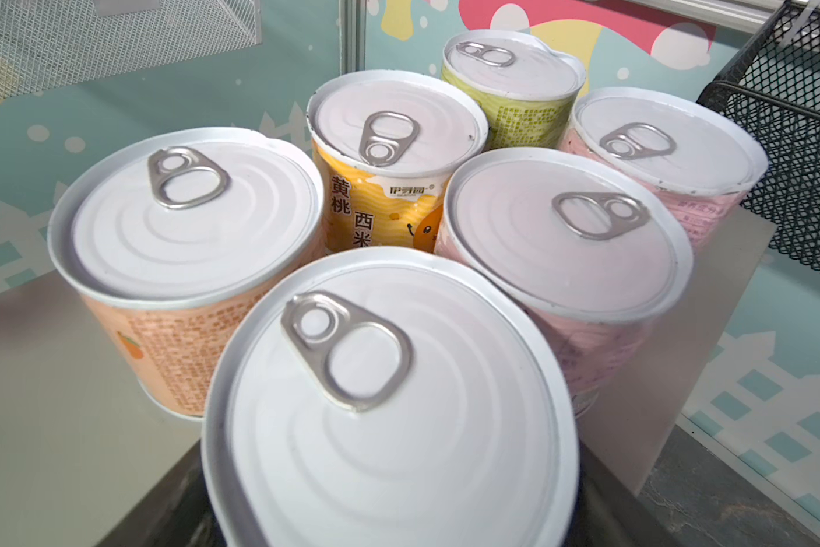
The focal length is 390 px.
Could you tell me the width of the silver pull-tab lid located at (315,342)?
0.019 meters

Compare the depth of the silver pull-tab lid located at (315,342) and the can lid located at (680,147); which is closer to the camera?
the silver pull-tab lid

Give an estimate of the distance between the can lid located at (680,147) and the silver pull-tab lid located at (315,342).
0.164 meters

length the silver pull-tab lid located at (315,342) please
0.031 meters

